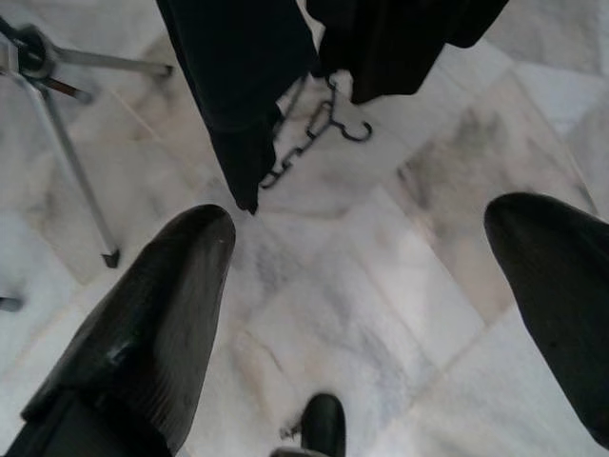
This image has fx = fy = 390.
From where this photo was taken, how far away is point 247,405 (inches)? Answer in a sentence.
That's 25.2 inches.
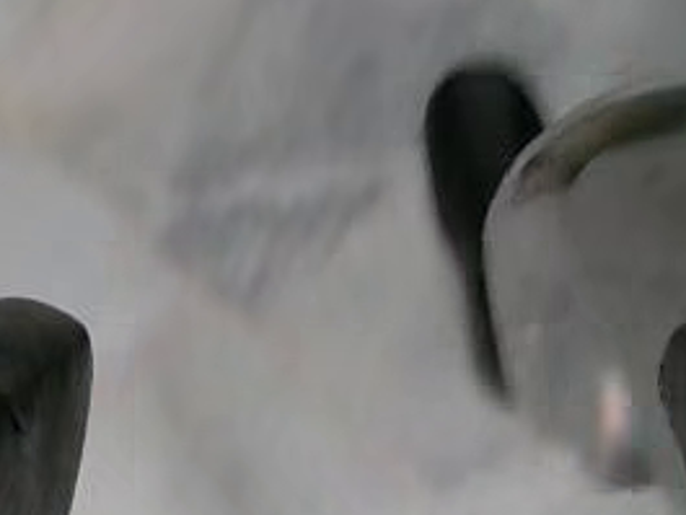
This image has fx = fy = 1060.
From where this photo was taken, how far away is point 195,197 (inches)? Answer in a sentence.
That's 23.7 inches.
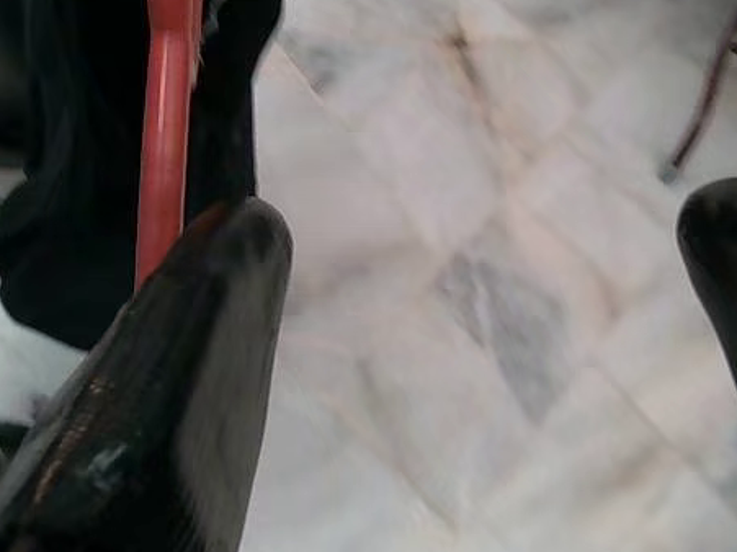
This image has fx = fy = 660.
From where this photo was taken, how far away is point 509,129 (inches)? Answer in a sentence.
That's 39.0 inches.
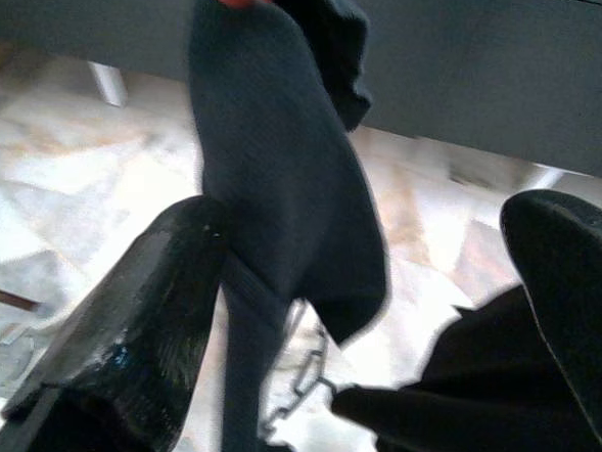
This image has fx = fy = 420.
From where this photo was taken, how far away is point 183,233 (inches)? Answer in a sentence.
That's 3.0 inches.
